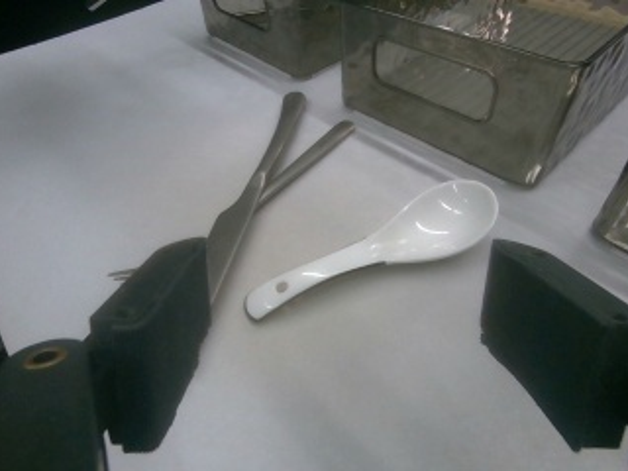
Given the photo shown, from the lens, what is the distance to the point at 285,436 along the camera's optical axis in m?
0.167

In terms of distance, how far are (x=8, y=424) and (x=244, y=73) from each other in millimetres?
358

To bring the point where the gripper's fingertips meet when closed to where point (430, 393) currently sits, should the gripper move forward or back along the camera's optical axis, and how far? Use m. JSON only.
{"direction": "forward", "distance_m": 0.062}

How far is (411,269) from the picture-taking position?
8.52 inches

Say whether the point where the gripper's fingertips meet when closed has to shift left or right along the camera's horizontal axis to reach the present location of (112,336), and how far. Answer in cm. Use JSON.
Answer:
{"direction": "left", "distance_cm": 3.7}

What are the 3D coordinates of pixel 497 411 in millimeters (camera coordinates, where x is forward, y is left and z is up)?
(169, -72, -69)

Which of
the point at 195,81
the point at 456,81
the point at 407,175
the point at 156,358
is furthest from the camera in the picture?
the point at 195,81

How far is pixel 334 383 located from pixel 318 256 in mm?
70

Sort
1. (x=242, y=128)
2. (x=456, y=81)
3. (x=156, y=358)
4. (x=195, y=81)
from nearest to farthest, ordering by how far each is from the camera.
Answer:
1. (x=156, y=358)
2. (x=456, y=81)
3. (x=242, y=128)
4. (x=195, y=81)

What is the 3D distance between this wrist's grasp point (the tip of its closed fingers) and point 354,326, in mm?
93

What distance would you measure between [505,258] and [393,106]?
0.213 metres

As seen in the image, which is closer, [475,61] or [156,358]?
[156,358]

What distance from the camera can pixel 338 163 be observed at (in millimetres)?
277

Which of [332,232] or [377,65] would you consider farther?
[377,65]

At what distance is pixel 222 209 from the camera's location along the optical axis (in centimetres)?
25.6

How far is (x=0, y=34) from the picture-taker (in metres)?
0.979

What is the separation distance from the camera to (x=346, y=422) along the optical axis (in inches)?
6.67

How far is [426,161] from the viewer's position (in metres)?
0.273

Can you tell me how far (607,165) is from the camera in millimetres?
260

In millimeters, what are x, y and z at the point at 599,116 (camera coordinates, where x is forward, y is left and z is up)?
(274, -183, 76)

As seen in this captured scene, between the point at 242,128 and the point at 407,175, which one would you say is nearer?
the point at 407,175

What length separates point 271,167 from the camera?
0.272 meters

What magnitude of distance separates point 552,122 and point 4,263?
0.307 meters

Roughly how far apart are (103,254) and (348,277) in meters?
0.139

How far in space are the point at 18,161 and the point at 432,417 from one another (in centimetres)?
31.9

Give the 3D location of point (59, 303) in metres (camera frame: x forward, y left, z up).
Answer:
(0.218, 0.132, -0.035)

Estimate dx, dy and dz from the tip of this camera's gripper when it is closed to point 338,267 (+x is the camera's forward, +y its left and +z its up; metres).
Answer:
(0.097, -0.005, -0.009)
